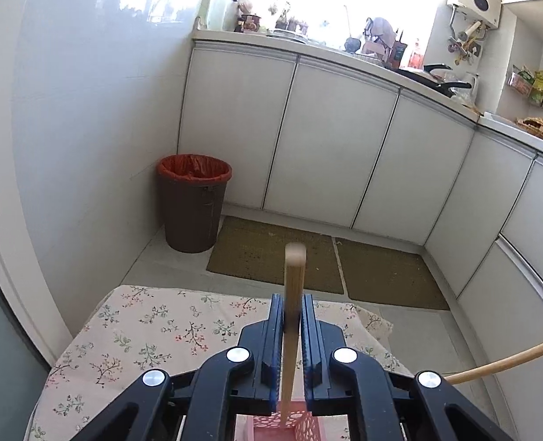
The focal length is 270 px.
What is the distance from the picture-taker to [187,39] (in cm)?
78.2

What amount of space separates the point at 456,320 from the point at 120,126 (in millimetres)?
1344

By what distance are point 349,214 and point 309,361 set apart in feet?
3.703

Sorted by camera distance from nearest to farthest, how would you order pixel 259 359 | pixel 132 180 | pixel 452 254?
pixel 259 359
pixel 132 180
pixel 452 254

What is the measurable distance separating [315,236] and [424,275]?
0.561m

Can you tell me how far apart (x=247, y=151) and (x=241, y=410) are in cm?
104.0

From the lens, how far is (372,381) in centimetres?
6.3

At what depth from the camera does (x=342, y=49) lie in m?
1.307

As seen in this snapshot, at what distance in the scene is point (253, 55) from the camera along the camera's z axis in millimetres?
857

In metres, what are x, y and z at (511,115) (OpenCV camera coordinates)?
(1.308, -0.623, 0.971)

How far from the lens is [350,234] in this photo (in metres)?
1.219

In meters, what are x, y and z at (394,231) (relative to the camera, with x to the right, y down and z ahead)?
(0.577, 0.048, 1.180)

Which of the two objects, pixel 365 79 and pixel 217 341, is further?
pixel 365 79

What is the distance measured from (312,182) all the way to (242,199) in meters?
0.308

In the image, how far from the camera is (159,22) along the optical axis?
0.562 meters

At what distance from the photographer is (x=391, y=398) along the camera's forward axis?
5.5 cm

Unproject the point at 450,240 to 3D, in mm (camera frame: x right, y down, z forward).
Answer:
(773, 78, 988)

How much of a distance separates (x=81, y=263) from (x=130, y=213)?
271 mm

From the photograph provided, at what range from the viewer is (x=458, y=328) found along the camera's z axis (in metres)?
0.830

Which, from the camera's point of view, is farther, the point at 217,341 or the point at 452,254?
the point at 452,254

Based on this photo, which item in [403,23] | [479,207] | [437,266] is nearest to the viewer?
[479,207]

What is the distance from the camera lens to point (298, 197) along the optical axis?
44.61 inches

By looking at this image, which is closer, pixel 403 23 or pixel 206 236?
pixel 206 236
